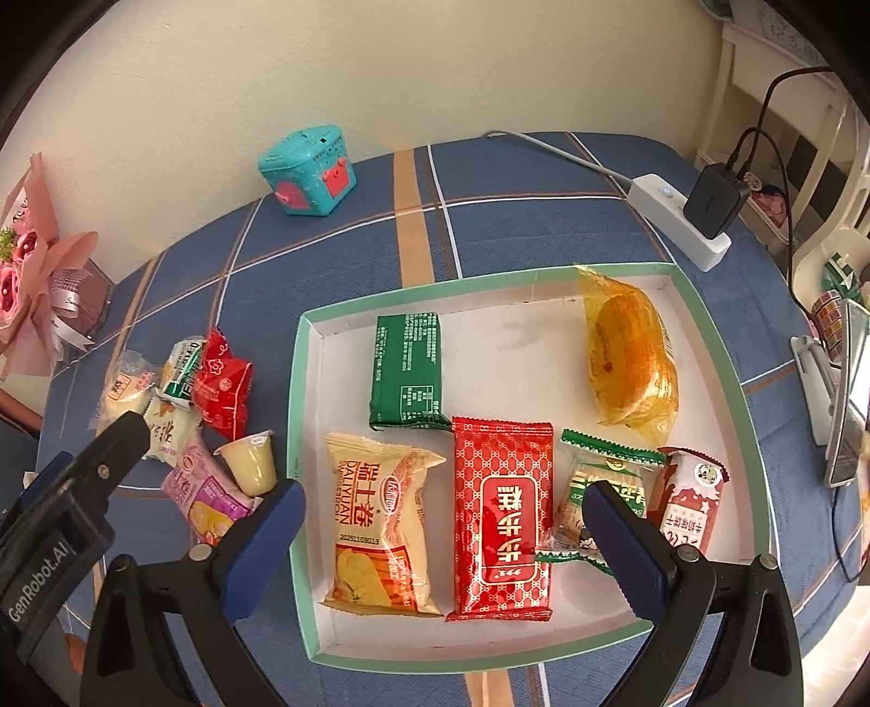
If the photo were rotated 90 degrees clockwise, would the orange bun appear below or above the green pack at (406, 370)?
below
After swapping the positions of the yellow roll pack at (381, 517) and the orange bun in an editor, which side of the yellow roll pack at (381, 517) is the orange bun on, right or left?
left
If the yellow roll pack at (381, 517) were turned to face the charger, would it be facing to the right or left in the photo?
right
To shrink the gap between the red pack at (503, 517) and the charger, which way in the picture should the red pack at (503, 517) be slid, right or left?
right
